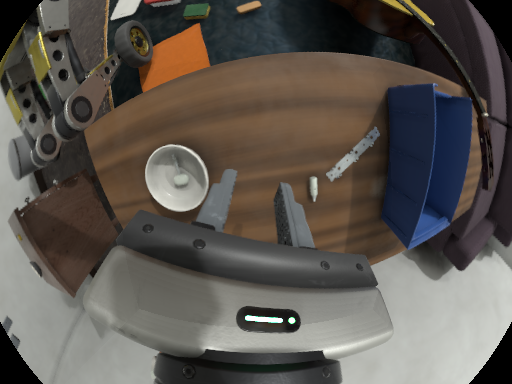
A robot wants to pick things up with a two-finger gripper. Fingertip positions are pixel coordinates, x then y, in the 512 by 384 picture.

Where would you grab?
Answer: [[302, 190], [323, 186]]

